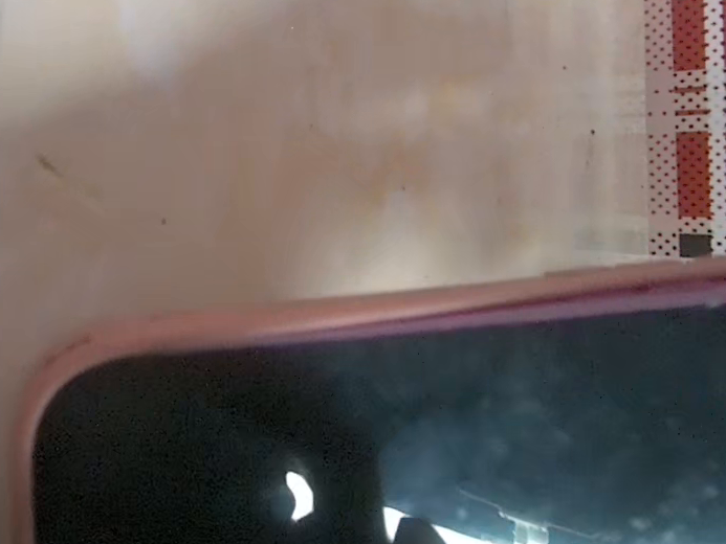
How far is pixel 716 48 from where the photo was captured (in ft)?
2.096

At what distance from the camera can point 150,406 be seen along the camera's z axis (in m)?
0.089

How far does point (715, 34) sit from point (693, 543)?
59.3 centimetres

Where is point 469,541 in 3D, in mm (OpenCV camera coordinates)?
(13, 35, 114)

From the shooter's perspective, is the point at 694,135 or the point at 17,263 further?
the point at 694,135

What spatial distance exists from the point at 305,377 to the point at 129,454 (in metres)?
0.025

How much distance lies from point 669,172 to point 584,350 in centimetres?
60.3

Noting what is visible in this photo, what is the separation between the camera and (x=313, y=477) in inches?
3.99

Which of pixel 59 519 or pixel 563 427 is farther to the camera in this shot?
pixel 563 427

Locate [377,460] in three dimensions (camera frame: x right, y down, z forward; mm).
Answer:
(1, 24, 105)

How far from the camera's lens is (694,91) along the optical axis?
2.136ft

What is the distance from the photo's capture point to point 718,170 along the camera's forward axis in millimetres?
657

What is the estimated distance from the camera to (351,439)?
102 millimetres

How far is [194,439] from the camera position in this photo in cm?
9.3

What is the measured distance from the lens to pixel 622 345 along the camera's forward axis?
119 millimetres

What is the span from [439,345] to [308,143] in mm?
76

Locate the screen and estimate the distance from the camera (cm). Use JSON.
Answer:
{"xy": [525, 429], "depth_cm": 11.5}
